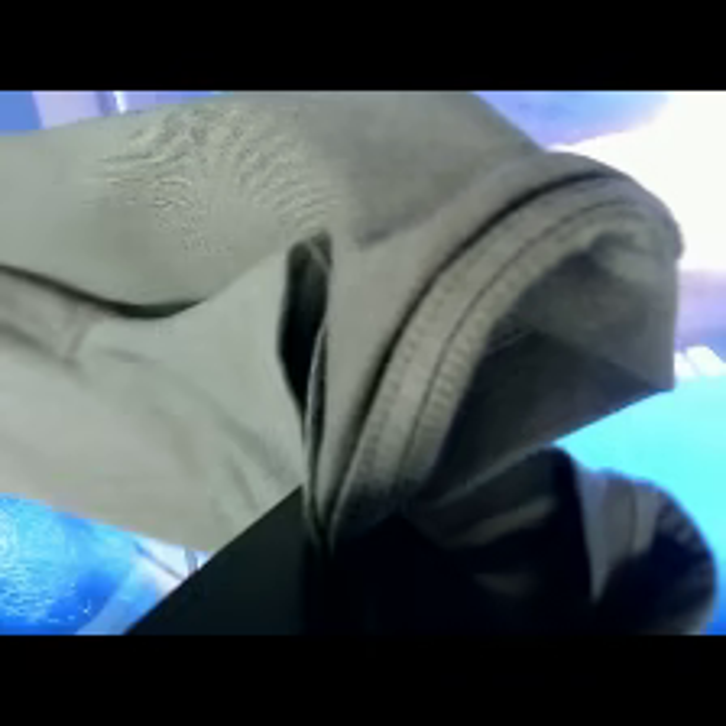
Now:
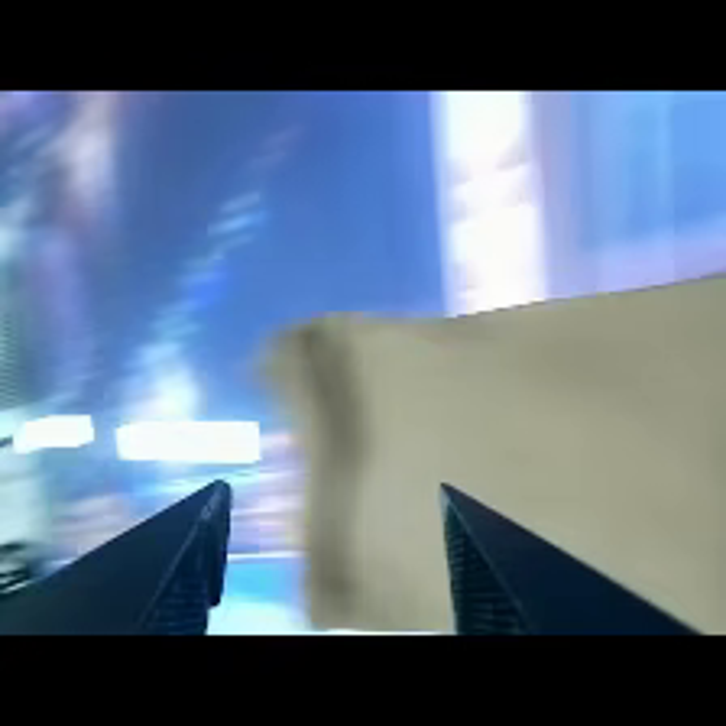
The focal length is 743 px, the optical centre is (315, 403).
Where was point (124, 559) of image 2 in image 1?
on the gripper
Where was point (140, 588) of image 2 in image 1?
on the gripper
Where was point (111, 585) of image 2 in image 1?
on the gripper
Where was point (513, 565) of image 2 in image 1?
on the gripper
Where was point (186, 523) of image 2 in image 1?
on the gripper
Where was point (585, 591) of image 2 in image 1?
on the gripper
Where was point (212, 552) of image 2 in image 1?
on the gripper
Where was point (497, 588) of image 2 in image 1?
on the gripper
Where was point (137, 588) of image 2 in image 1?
on the gripper
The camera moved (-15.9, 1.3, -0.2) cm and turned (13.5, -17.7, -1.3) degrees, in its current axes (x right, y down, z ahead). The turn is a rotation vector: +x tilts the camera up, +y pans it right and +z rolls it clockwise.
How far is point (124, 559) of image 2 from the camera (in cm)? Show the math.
Match in image 1: it moves with the camera, so can't triangulate
Estimated depth ~ 15.2 cm
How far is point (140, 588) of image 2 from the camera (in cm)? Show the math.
Match in image 1: it moves with the camera, so can't triangulate
Estimated depth ~ 14.1 cm
